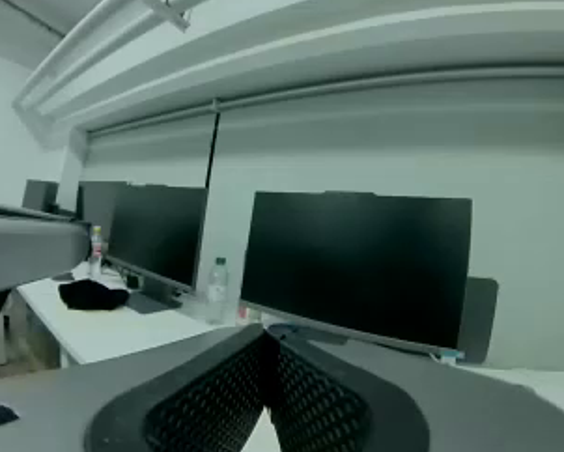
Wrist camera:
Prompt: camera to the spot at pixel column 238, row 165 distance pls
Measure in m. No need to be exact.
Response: 1.40 metres

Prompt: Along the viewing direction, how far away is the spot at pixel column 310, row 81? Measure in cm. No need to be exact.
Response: 118 centimetres

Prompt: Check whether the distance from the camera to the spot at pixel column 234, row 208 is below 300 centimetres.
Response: Yep

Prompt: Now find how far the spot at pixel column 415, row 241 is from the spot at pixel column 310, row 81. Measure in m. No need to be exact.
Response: 0.93 metres

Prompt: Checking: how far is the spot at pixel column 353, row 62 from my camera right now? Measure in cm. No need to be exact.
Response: 100 centimetres

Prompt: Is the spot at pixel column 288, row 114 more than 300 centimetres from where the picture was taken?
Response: Nope

